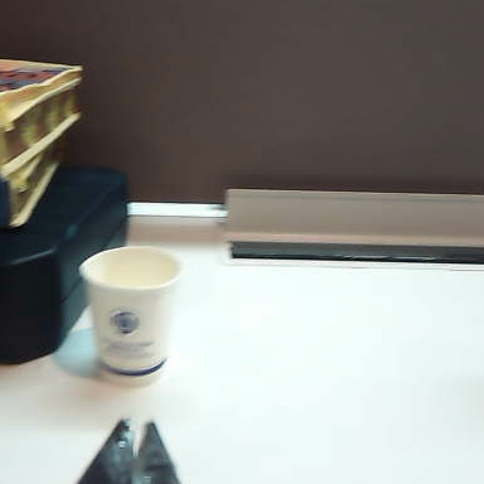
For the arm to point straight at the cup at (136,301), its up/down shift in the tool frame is 16 cm down.
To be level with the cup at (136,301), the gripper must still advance 25 cm.
